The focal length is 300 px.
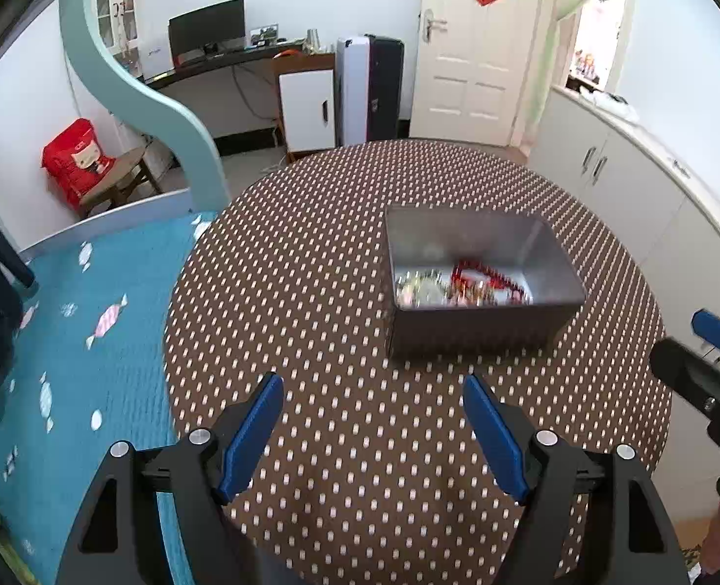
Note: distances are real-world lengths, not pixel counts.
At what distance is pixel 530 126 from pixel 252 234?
99.32 inches

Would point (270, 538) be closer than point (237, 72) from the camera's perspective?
Yes

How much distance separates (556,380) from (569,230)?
0.225m

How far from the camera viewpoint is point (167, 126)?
0.531 m

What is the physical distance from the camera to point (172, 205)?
72.0 cm

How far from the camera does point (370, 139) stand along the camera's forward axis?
1652 mm

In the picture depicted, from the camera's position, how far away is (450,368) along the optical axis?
0.216 metres

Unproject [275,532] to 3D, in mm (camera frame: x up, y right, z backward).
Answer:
(-152, -56, -141)

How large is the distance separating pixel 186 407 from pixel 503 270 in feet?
1.002

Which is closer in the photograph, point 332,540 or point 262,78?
point 332,540

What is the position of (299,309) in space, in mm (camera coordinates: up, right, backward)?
(-14, -50, -248)

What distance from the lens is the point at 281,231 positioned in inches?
12.16

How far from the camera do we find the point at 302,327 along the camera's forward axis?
0.237 m

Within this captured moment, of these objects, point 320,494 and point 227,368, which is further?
point 227,368

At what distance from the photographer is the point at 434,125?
1932 millimetres

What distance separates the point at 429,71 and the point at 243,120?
1349 millimetres

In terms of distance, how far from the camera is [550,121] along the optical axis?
950 millimetres

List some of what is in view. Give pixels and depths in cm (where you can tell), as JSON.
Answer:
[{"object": "teal sheet", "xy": [79, 326]}, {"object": "round brown polka-dot table", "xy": [324, 302], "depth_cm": 25.2}, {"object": "grey metal tin", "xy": [476, 326], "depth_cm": 19.1}]
